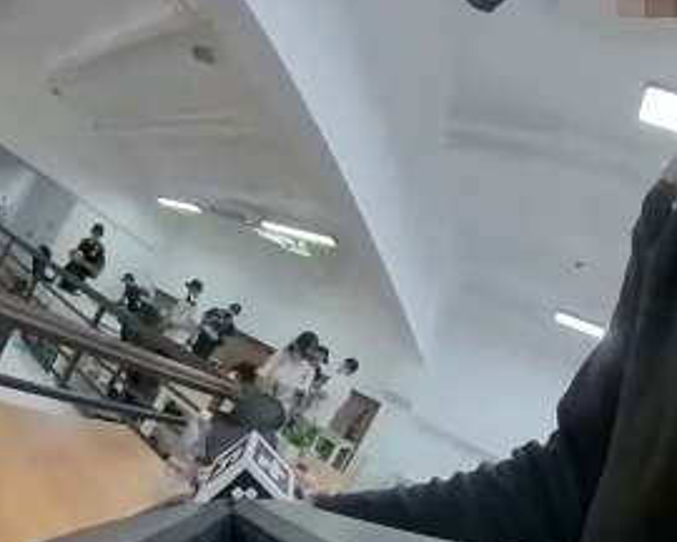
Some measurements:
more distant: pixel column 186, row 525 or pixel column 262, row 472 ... Pixel column 262, row 472.
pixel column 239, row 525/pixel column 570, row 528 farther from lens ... Pixel column 570, row 528.
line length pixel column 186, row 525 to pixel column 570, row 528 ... 44 centimeters.
